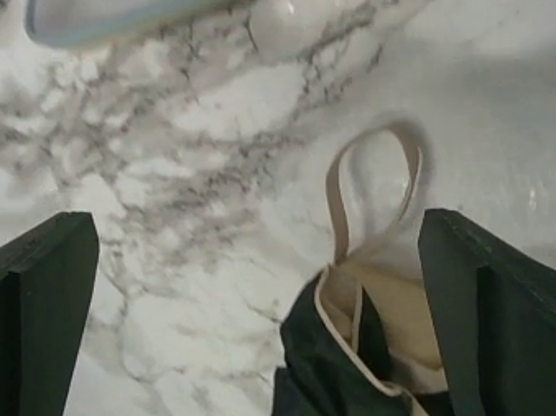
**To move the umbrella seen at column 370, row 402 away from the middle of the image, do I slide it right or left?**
right

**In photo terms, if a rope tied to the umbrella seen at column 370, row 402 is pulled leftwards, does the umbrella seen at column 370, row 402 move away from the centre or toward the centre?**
toward the centre

